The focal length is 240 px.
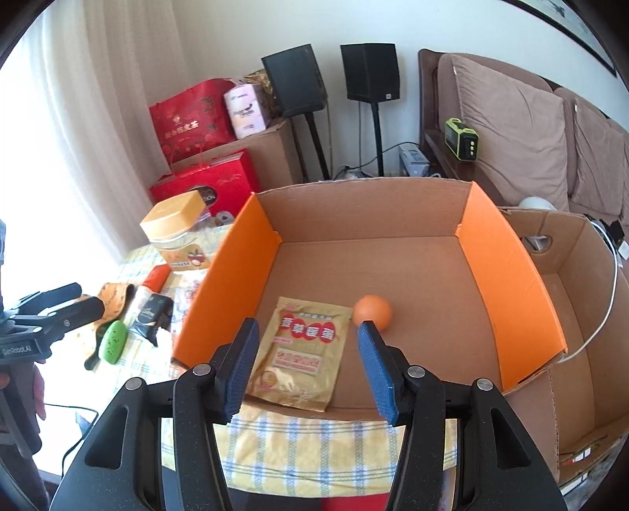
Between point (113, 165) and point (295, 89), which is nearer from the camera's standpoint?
point (113, 165)

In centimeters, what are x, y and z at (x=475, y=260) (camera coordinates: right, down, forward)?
(21.1, -0.2, 25.5)

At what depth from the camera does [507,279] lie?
0.182 metres

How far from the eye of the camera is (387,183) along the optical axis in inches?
11.16

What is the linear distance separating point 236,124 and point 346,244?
55.1 cm

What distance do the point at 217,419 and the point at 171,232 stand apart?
28.2 cm

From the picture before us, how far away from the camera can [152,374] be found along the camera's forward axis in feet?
0.804

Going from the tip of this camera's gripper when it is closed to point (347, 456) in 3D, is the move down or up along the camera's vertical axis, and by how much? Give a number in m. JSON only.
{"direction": "down", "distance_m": 0.130}

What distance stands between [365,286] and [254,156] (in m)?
0.545

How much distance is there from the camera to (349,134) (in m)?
0.894

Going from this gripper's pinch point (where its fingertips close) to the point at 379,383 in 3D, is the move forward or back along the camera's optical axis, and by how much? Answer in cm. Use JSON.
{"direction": "back", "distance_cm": 5.0}

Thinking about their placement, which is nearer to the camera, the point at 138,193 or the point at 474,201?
the point at 474,201

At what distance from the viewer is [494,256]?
20.8cm

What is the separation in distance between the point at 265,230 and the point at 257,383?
0.201 meters

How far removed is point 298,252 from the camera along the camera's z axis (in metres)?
0.350

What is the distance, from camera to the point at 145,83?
48.3 cm

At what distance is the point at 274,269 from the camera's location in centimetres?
33.4

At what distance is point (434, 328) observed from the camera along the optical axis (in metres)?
0.226

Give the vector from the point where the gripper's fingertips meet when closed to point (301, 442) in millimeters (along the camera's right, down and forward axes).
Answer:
(-7, 125, 43)

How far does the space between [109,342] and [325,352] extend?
1.070 feet

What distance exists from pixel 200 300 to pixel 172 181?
568 millimetres

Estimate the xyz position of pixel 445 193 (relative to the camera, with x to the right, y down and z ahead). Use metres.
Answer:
(0.180, -0.088, 0.272)

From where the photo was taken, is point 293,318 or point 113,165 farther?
point 113,165

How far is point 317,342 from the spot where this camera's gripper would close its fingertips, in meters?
0.121

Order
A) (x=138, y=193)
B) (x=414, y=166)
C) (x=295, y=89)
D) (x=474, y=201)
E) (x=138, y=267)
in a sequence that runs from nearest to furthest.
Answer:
(x=474, y=201), (x=138, y=267), (x=138, y=193), (x=295, y=89), (x=414, y=166)

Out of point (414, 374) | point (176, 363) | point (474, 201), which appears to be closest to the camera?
point (414, 374)

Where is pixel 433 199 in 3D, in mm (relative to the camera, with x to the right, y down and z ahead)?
(166, -82, 283)
